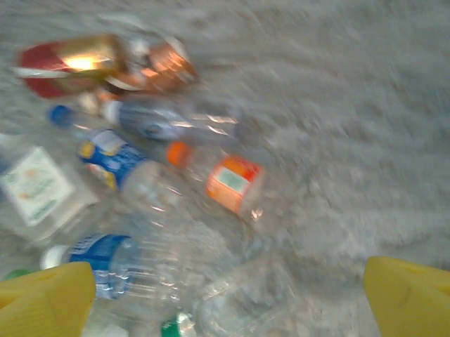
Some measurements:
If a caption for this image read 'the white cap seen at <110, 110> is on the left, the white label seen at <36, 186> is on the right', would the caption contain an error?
Yes
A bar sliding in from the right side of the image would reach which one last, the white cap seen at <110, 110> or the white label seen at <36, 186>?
The white label
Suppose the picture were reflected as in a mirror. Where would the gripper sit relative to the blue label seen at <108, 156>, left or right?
Left
